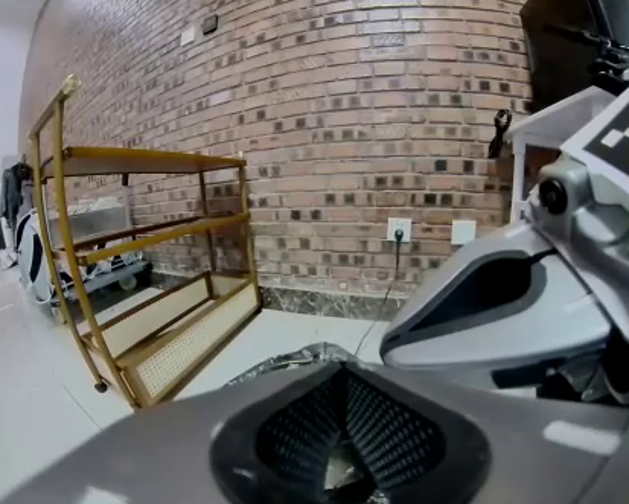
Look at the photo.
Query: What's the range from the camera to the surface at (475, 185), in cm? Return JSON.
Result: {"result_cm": 68.3}
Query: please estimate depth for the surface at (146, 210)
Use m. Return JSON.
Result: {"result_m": 1.209}
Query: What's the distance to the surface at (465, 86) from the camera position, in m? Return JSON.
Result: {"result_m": 0.597}
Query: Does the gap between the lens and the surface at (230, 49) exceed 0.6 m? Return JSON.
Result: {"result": true}
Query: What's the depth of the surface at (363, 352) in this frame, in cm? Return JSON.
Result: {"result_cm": 74.3}
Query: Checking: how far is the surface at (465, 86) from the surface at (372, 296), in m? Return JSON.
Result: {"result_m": 0.870}
